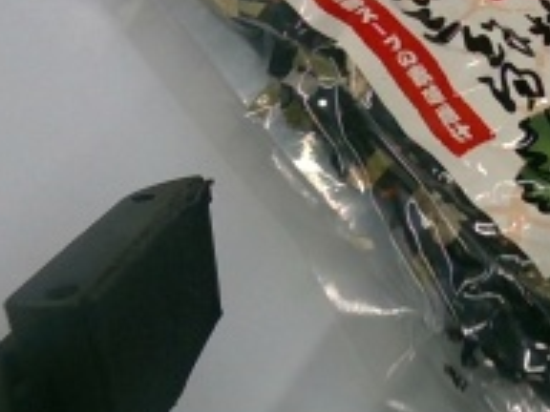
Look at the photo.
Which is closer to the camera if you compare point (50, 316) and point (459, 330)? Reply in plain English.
Measured from the camera, the closer of point (50, 316) and point (459, 330) is point (50, 316).

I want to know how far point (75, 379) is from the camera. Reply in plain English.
Relative to the camera, point (75, 379) sits at a depth of 7.6 centimetres.

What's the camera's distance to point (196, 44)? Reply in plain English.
Point (196, 44) has a depth from the camera of 16.1 centimetres.

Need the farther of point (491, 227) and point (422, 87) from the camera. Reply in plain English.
Between point (491, 227) and point (422, 87), the one lying at greater depth is point (422, 87).

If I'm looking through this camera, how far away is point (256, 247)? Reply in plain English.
Along the camera's viewing axis, point (256, 247) is 14.5 centimetres out.

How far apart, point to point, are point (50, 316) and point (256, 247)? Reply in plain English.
From point (50, 316) to point (256, 247) it is 7.4 centimetres.

